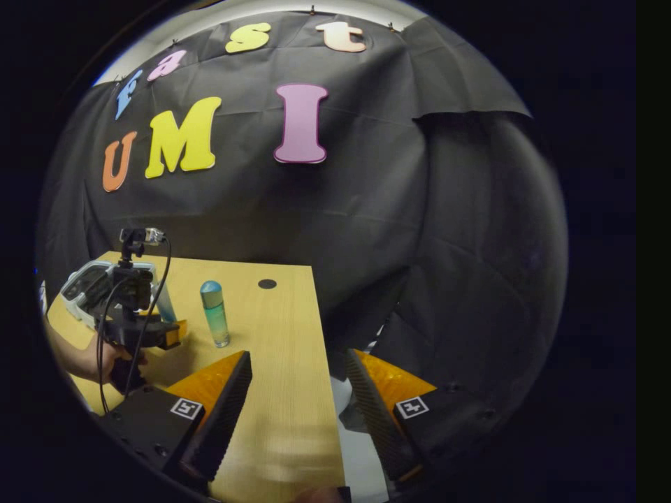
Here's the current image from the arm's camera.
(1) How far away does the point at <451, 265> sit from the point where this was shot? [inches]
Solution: 27.6 inches
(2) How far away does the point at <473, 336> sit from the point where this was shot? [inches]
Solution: 22.3 inches
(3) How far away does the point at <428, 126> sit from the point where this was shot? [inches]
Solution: 27.3 inches
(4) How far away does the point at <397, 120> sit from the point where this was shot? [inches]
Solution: 26.0 inches
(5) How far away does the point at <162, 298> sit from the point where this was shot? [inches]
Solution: 12.8 inches
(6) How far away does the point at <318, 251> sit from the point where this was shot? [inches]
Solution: 31.3 inches
